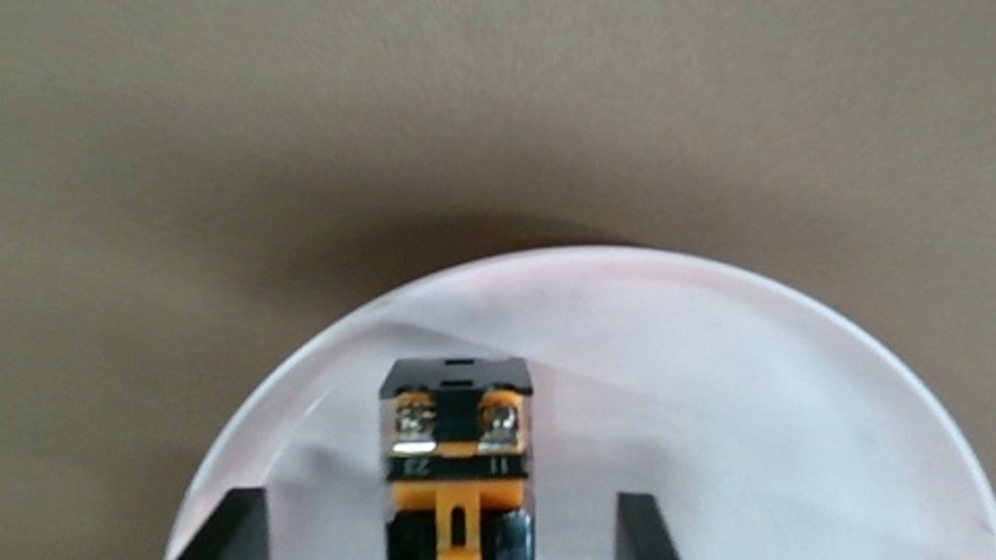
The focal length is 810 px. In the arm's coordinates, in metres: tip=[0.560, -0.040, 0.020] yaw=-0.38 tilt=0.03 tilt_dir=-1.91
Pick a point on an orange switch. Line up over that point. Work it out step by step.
Orange switch: pixel (456, 535)
Where the gripper would land: (446, 529)
Error right in the image ≈ 0.002 m
Error up in the image ≈ 0.004 m
Image right, in the arm's axes = (cos(yaw), sin(yaw)) = (cos(-0.38), sin(-0.38)) = (0.929, -0.371)
Image up, in the arm's axes = (-sin(yaw), cos(yaw)) = (0.371, 0.929)
Move = error right × image right + error up × image up = 0.002 × (0.929, -0.371) + 0.004 × (0.371, 0.929) = (0.003, 0.003) m
Target = tip + move = (0.560, -0.040) + (0.003, 0.003) = (0.563, -0.037) m
Length of the move = √(0.003² + 0.003²) = 0.004 m
Lined up before the move (within 0.02 m)? 0.004 < 0.02, so yes
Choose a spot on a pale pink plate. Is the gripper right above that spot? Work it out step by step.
Pale pink plate: pixel (789, 439)
Where the gripper would land: (446, 529)
Error right in the image ≈ 0.076 m
Error up in the image ≈ 0.010 m
Image right, in the arm's axes = (cos(yaw), sin(yaw)) = (cos(-0.38), sin(-0.38)) = (0.929, -0.371)
Image up, in the arm's axes = (-sin(yaw), cos(yaw)) = (0.371, 0.929)
Move = error right × image right + error up × image up = 0.076 × (0.929, -0.371) + 0.010 × (0.371, 0.929) = (0.074, -0.019) m
Target = tip + move = (0.560, -0.040) + (0.074, -0.019) = (0.634, -0.059) m
Length of the move = √(0.074² + (-0.019)²) = 0.076 m
Lined up (within 0.02 m)? 0.076 ≥ 0.02, so no
